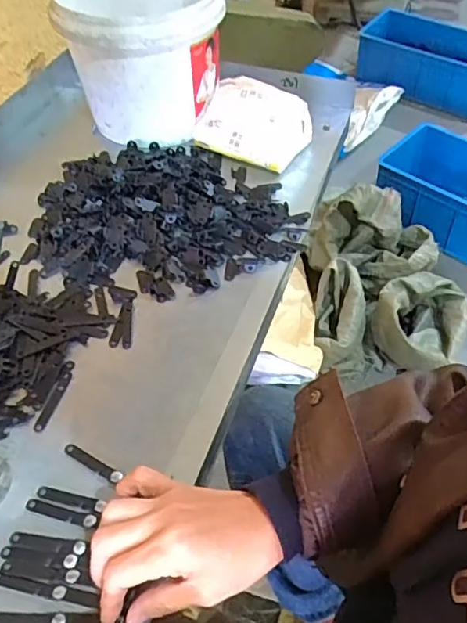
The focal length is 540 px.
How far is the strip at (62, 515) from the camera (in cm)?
38.1
